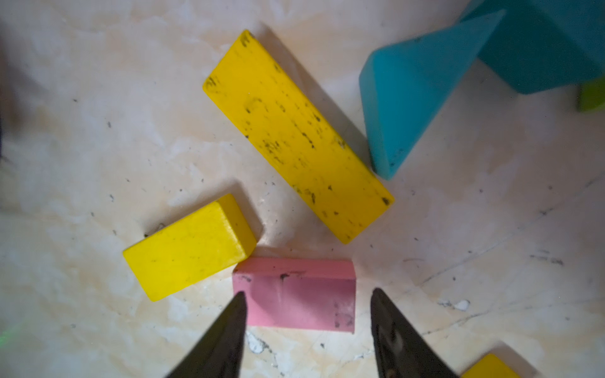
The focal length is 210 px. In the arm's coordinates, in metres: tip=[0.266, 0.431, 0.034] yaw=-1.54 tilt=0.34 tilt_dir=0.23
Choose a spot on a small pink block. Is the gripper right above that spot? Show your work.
Small pink block: at (299, 293)
Spot straight below the gripper: (305, 299)
Error right in the image ≈ -0.003 m
Error up in the image ≈ 0.003 m
Image right, in the arm's axes = (cos(yaw), sin(yaw)) = (cos(-1.54), sin(-1.54)) = (0.031, -1.000)
Image up, in the arm's axes = (-sin(yaw), cos(yaw)) = (1.000, 0.031)
Move = error right × image right + error up × image up = -0.003 × (0.031, -1.000) + 0.003 × (1.000, 0.031) = (0.003, 0.003) m
New position = tip + move = (0.266, 0.431) + (0.003, 0.003) = (0.269, 0.434) m
Distance to move = √(0.003² + 0.003²) = 0.004 m
Lined up (within 0.02 m)? 0.004 < 0.02, so yes
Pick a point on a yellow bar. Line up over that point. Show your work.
Yellow bar: at (249, 87)
Spot straight below the gripper: (305, 299)
Error right in the image ≈ -0.024 m
Error up in the image ≈ 0.090 m
Image right, in the arm's axes = (cos(yaw), sin(yaw)) = (cos(-1.54), sin(-1.54)) = (0.031, -1.000)
Image up, in the arm's axes = (-sin(yaw), cos(yaw)) = (1.000, 0.031)
Move = error right × image right + error up × image up = -0.024 × (0.031, -1.000) + 0.090 × (1.000, 0.031) = (0.089, 0.027) m
New position = tip + move = (0.266, 0.431) + (0.089, 0.027) = (0.355, 0.458) m
Distance to move = √(0.089² + 0.027²) = 0.093 m
Lined up before moving (within 0.02 m)? 0.093 ≥ 0.02, so no
